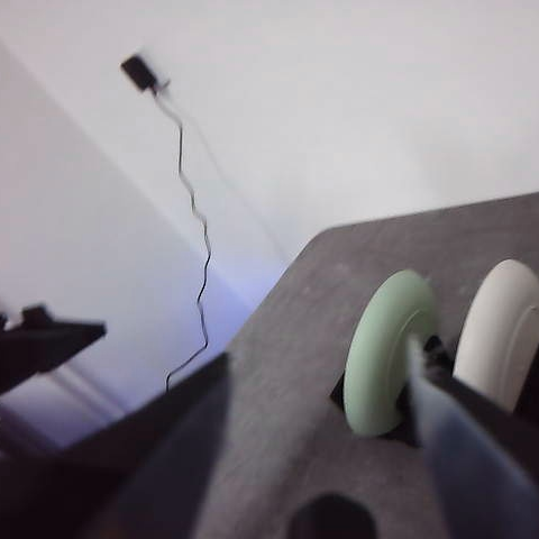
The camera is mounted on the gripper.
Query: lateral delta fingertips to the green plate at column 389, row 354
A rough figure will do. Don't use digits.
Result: Right: seven centimetres
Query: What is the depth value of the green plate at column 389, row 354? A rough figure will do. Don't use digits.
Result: Fifty-two centimetres
